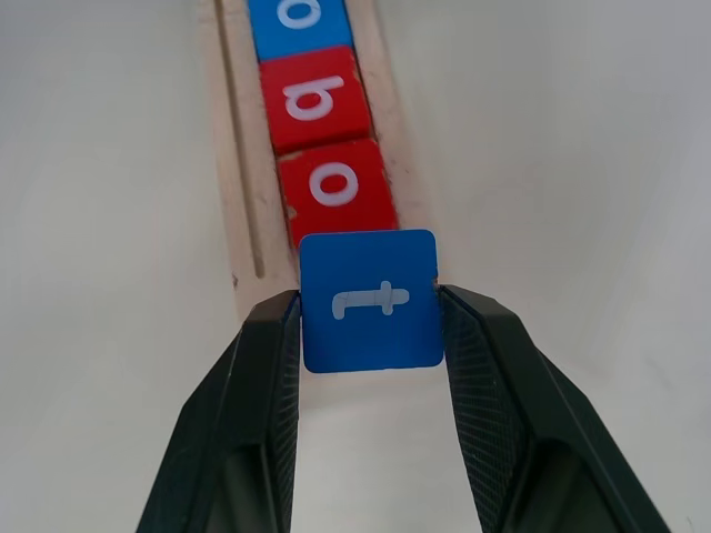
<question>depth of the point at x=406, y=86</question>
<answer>About 15.3 centimeters.</answer>
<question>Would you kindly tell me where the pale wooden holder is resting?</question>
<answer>It is resting on a plain, light-coloured surface.</answer>
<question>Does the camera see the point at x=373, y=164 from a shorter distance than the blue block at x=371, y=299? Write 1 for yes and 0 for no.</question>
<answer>0</answer>
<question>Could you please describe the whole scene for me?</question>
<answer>A dark gripper is holding a blue block marked with a white letter t, seen from above. Beyond it, red and blue lettered blocks sit in a row in a pale wooden holder. The holder rests on a plain, light-coloured surface.</answer>
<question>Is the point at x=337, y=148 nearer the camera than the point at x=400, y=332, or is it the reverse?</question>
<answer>The point at x=400, y=332.</answer>
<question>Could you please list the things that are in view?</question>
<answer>Gripper jaws, lettered blocks, a wooden holder, a pale surface.</answer>
